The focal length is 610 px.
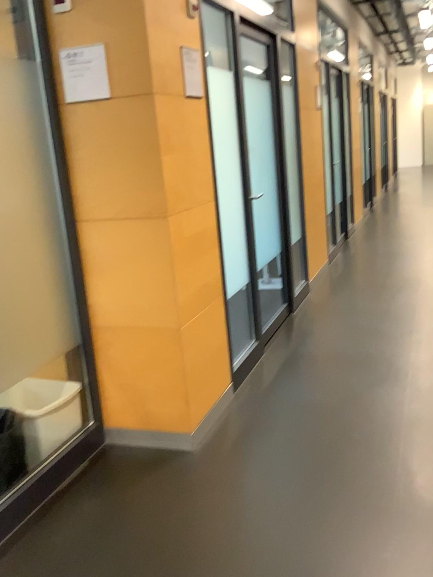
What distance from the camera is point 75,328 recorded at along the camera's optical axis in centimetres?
280

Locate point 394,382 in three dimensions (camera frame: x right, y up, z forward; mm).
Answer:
(979, -516, 3346)

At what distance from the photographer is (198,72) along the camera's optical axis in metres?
2.82

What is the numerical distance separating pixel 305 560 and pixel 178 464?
33.2 inches

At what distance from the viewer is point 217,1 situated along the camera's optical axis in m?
3.21

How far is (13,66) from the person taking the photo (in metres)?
2.60

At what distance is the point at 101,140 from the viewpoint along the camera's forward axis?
2.54 meters

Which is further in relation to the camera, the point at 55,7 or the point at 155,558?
the point at 55,7

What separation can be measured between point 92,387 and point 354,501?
1.29 metres

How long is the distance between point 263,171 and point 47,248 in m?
1.87

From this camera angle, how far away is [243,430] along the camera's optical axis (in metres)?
2.96

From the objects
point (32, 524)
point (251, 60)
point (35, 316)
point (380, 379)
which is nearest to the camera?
point (32, 524)

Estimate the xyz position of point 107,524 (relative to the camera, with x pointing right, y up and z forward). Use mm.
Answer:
(-412, -887, 2299)

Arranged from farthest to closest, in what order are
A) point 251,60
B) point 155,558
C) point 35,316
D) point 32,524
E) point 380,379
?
point 251,60 > point 380,379 > point 35,316 > point 32,524 > point 155,558

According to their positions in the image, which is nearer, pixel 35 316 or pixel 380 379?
pixel 35 316

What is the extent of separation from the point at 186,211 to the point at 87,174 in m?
0.47

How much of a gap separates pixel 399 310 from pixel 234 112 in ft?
6.62

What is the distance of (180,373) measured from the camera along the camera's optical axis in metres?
2.73

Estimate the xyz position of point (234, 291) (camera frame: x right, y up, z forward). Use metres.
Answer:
(0.11, -0.01, 3.49)

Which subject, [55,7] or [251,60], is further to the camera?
[251,60]

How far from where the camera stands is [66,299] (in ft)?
9.16

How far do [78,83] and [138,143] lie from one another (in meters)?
0.36

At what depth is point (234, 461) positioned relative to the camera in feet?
8.75
